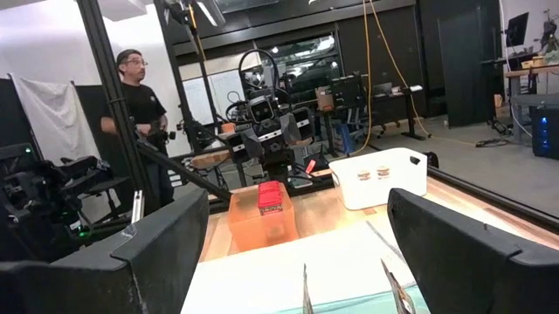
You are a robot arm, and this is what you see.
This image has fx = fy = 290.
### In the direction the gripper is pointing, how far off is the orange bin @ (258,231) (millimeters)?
344 millimeters.

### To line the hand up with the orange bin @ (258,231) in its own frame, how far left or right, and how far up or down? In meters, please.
Left: 0.047 meters, down: 0.260 meters.

